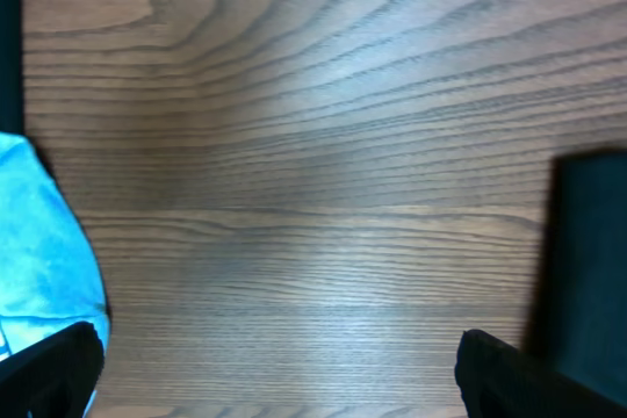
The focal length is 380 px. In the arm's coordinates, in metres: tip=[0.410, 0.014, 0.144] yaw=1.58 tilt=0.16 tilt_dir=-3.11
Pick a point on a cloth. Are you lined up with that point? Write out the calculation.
Cloth: at (4, 276)
Going straight down, the gripper lands at: (279, 194)
Gap right in the picture ~ -0.180 m
Gap up in the picture ~ -0.054 m
Picture right, in the arm's axes = (cos(yaw), sin(yaw)) = (cos(1.58), sin(1.58)) = (-0.009, 1.000)
Picture up, in the arm's axes = (-sin(yaw), cos(yaw)) = (-1.000, -0.009)
Move = gap right * picture right + gap up * picture up = -0.180 * (-0.009, 1.000) + (-0.054) * (-1.000, -0.009) = (0.056, -0.180) m
New position = tip + move = (0.410, 0.014) + (0.056, -0.180) = (0.466, -0.166) m
Distance to move = sqrt(0.056**2 + (-0.180)**2) = 0.189 m
Lined up (within 0.02 m)? 0.189 >= 0.02, so no
